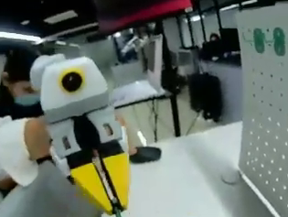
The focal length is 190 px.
Depth to the white tabletop seen at <187, 182>, please. Use millimetres. Roughly is fine. Number only.
Answer:
443
Is the spot at pixel <255, 42> nearer than 690 mm to the camera or not? Reply YES or NO.
Answer:
YES
Work out how far the spot at pixel <205, 10> is from the camera's viewpoint. Use millimetres. Roughly is fine. Number only.
Answer:
4472
How far does the camera sit from the spot at pixel <60, 144>? Use millimetres. Roughly is fine. Number only.
Answer:
176
